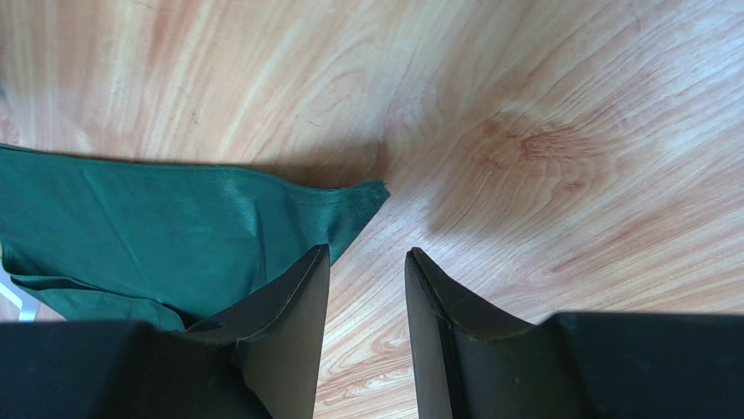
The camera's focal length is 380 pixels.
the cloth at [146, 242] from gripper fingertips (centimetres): 19.6
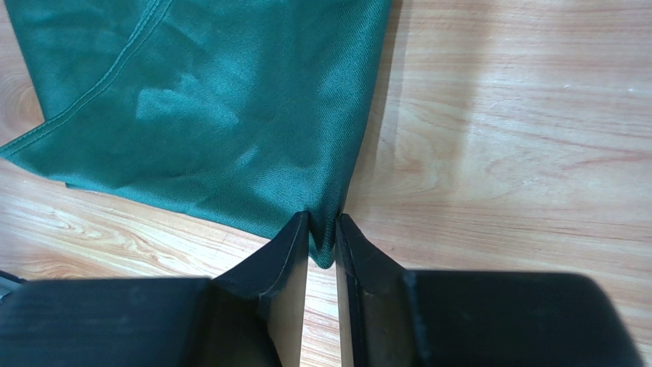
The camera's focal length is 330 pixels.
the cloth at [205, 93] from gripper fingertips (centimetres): 8.8
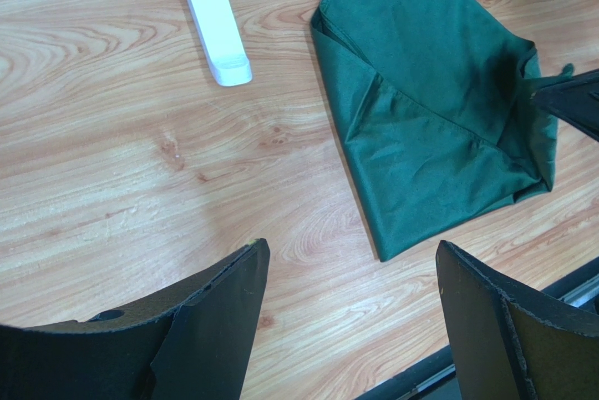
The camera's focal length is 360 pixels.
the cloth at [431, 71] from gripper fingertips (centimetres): 30.0
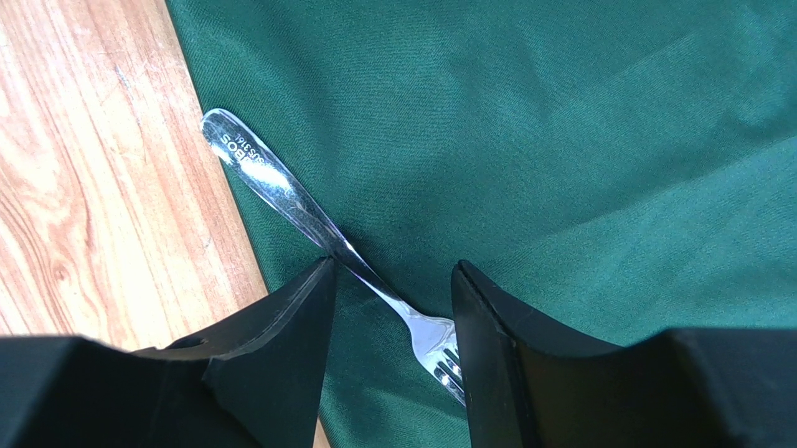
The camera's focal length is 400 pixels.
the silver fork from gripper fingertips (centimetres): 6.7
